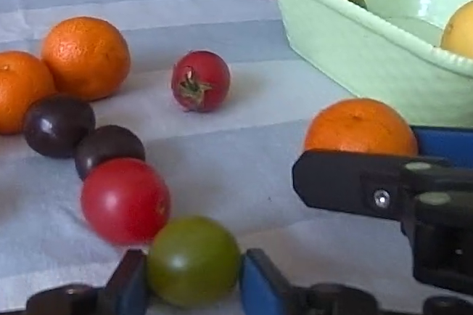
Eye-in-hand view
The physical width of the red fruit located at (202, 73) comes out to 0.027 m.
